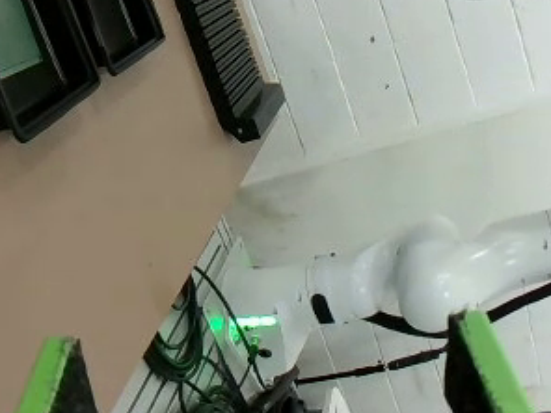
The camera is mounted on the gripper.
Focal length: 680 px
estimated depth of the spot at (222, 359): 102.2 cm.
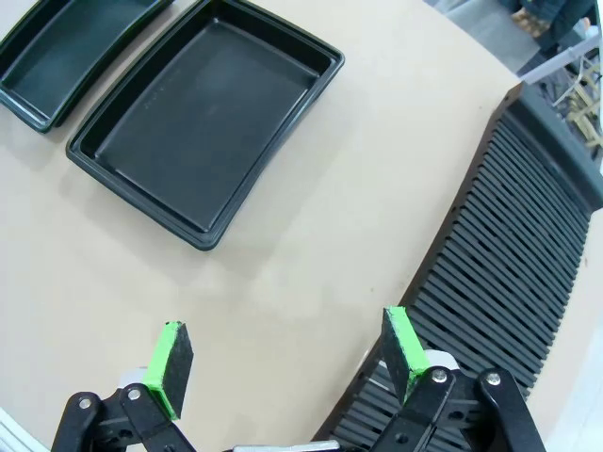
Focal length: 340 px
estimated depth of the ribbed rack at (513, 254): 27.4 cm.
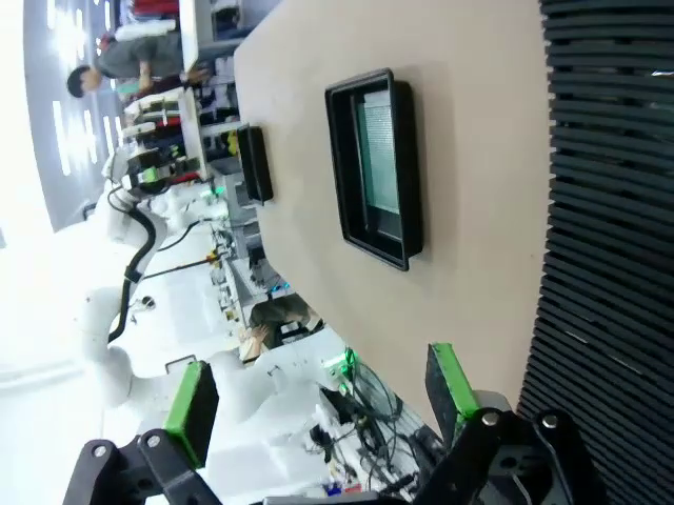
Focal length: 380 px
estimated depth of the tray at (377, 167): 41.2 cm.
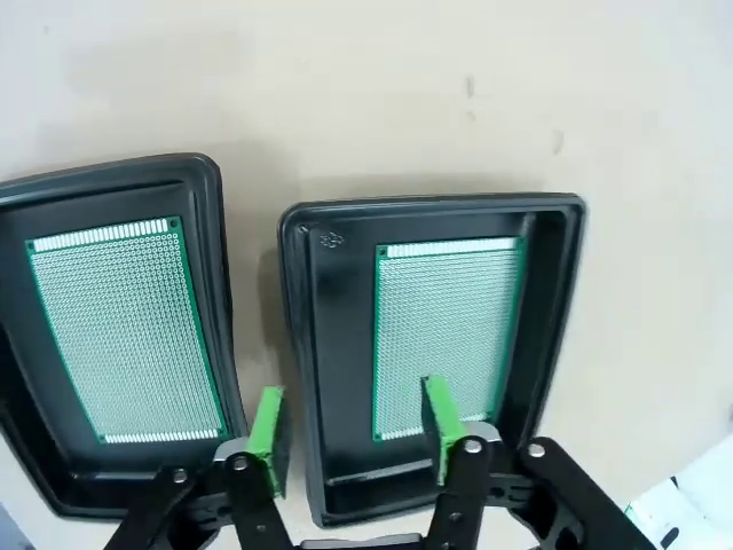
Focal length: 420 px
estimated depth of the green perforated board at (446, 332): 21.4 cm.
